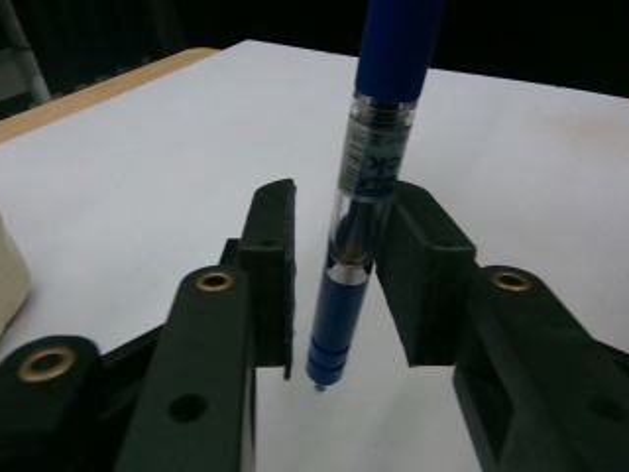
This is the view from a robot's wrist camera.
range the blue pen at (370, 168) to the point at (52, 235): 24 cm
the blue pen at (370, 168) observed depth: 9 cm
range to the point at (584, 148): 32 cm
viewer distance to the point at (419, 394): 17 cm
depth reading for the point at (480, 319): 7 cm
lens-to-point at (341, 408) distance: 17 cm
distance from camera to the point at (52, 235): 25 cm
